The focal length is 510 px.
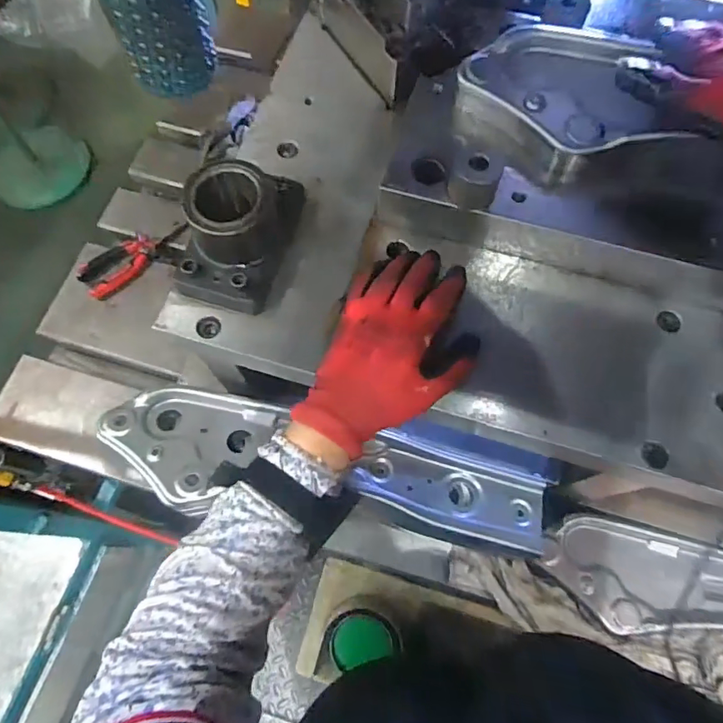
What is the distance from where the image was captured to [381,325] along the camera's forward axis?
381 millimetres

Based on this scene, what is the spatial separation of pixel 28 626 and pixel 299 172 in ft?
3.01

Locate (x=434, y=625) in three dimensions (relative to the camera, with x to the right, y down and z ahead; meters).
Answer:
(0.089, 0.321, 0.617)

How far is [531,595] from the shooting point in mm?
542

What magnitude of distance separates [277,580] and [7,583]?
2.800ft

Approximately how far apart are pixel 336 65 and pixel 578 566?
617 mm

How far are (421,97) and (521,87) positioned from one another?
0.09 metres

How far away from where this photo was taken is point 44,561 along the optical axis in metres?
0.94

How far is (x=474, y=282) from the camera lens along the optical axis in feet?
1.54

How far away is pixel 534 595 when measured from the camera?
54.0 cm

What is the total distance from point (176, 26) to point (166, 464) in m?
0.37

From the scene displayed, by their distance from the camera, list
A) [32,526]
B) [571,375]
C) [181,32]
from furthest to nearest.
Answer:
[32,526] > [571,375] > [181,32]

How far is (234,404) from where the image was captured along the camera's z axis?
53.5 centimetres

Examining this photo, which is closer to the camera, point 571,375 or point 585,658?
point 585,658

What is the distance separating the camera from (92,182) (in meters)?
2.23

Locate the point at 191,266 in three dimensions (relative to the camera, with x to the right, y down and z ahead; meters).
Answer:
(-0.142, -0.080, 0.427)

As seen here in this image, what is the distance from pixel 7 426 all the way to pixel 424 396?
571 mm

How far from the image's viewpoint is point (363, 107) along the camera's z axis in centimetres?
53.2

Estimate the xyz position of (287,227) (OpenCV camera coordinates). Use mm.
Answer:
(-67, -122, 465)

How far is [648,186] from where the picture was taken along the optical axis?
43.2 cm

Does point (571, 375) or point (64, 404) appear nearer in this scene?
point (571, 375)

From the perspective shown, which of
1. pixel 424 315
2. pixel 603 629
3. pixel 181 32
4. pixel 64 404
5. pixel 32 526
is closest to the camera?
pixel 181 32

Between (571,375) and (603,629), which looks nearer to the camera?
(571,375)
